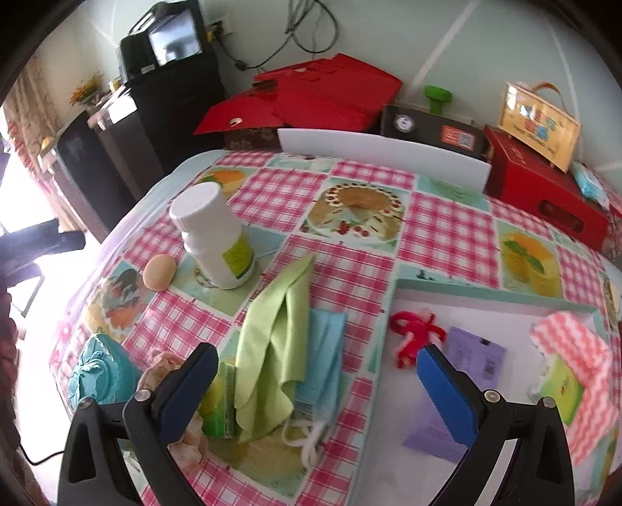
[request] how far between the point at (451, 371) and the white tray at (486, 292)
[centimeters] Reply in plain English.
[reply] Straight-line distance, the point at (451, 371) to the white tray at (486, 292): 14.0 centimetres.
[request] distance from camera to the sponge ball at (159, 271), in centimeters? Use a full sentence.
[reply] The distance between the lens and the sponge ball at (159, 271) is 25.1 centimetres.
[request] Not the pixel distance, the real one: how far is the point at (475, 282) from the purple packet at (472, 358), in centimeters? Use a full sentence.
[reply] A string stretched from the point at (475, 282) to the purple packet at (472, 358) would measure 9.1 centimetres.
